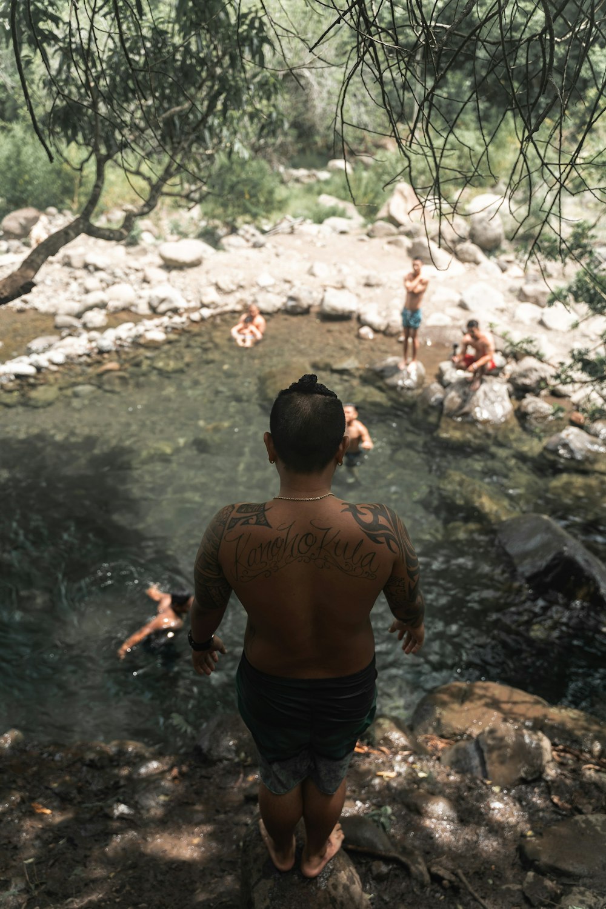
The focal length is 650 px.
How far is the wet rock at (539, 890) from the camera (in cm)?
278.7
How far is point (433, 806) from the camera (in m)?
3.56
